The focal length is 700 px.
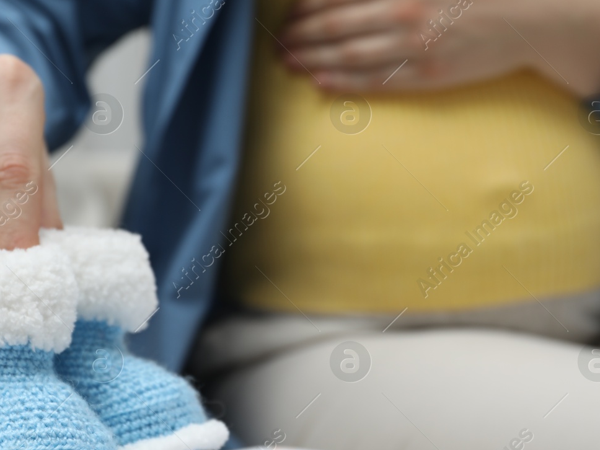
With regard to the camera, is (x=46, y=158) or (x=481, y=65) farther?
(x=481, y=65)

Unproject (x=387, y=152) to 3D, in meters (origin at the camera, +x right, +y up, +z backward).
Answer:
(0.07, 0.06, -0.62)

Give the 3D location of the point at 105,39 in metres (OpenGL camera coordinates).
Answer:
(-0.20, 0.19, -0.71)

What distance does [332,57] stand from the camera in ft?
2.08

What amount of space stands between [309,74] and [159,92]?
0.14 metres

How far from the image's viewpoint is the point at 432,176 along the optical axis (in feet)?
2.02

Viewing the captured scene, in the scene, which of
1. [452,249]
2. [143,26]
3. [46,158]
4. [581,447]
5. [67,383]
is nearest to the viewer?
[67,383]

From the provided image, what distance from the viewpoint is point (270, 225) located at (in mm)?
659

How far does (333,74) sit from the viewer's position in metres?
0.64

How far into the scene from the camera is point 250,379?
0.64m

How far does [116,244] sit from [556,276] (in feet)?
1.39

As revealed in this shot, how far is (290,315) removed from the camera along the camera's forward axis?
2.17 feet

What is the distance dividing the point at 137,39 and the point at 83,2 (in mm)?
782

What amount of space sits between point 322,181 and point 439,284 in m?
0.14

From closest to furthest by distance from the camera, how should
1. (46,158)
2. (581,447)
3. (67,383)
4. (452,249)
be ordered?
(67,383) < (46,158) < (581,447) < (452,249)

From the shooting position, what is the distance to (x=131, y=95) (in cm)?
142

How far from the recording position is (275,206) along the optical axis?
0.65 m

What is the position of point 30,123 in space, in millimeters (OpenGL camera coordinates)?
(-155, 58, -389)

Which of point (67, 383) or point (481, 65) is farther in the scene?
point (481, 65)

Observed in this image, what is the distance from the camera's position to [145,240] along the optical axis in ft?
2.15

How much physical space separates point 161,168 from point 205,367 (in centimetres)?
20

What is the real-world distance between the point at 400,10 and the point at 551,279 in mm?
271

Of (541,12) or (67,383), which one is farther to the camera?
(541,12)
